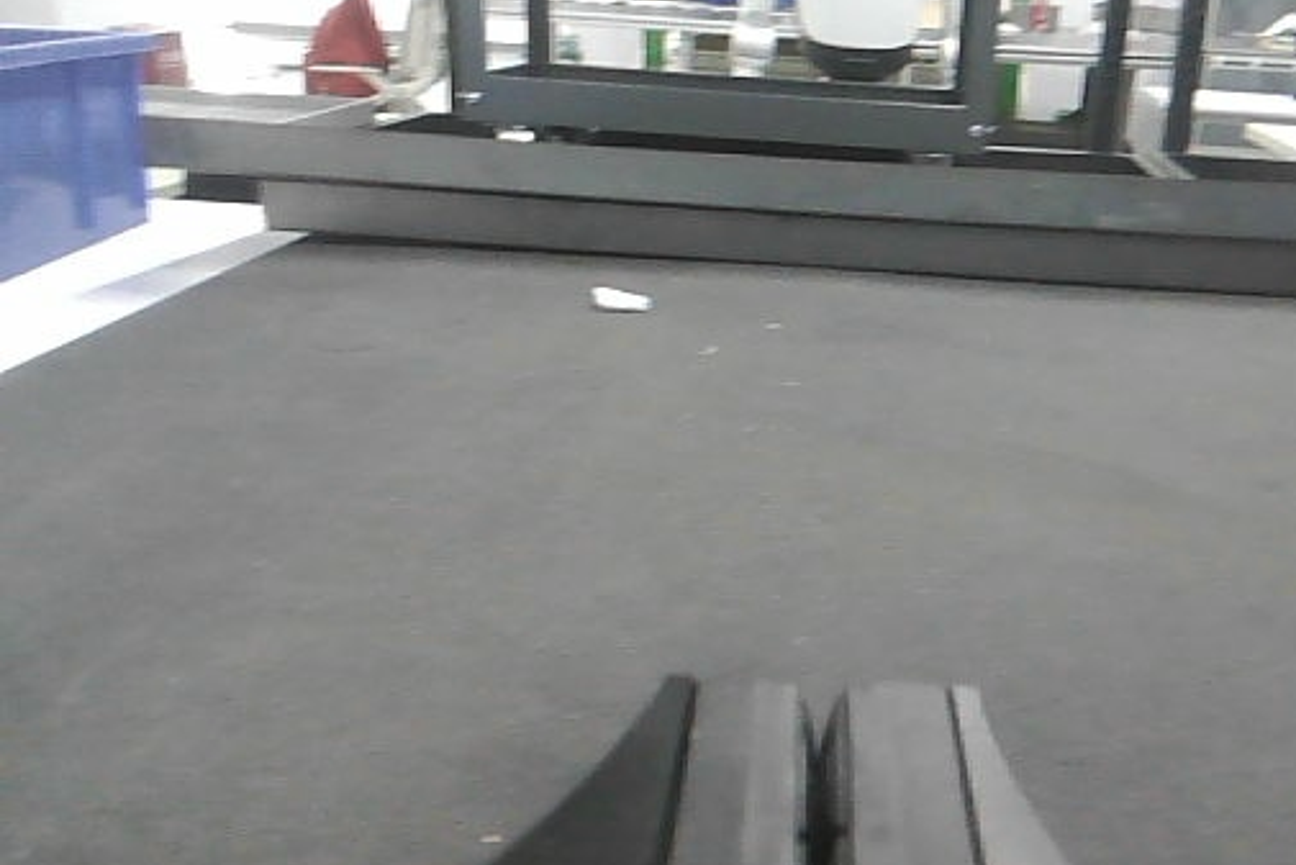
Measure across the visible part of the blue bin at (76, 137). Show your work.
Actual size ≈ 15.5 cm
Edge pixels: (76, 32), (76, 250)
Apparent size = 250 - 32 = 218 px
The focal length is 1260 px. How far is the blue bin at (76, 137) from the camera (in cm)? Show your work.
Depth = focal length · actual size / apparent size = 1260 · 15.5 / 218 = 89.6 cm
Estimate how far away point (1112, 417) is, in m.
0.69
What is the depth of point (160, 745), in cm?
36.4
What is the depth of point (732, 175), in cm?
96.7
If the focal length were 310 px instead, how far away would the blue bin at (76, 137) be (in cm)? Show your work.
Depth = focal length · actual size / apparent size = 310 · 15.5 / 218 = 22.0 cm
